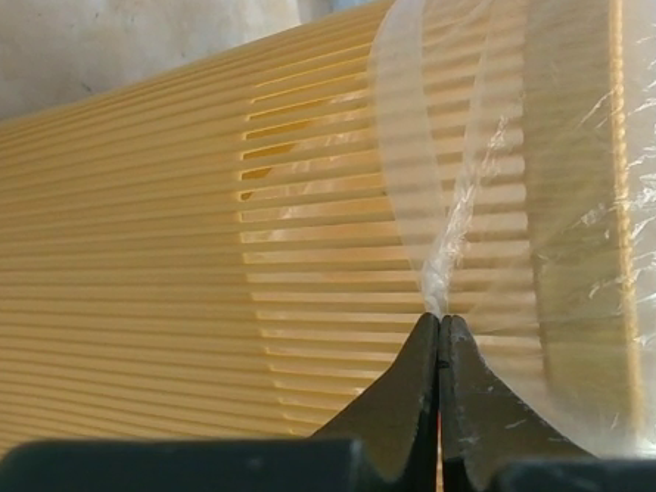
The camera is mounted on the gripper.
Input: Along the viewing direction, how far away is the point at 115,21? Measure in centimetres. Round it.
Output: 40 cm
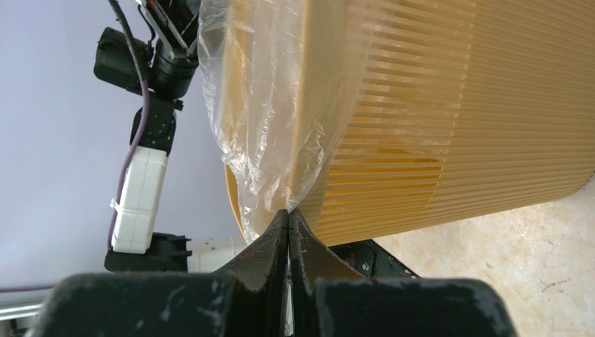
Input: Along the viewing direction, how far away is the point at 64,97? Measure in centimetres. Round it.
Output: 68 cm
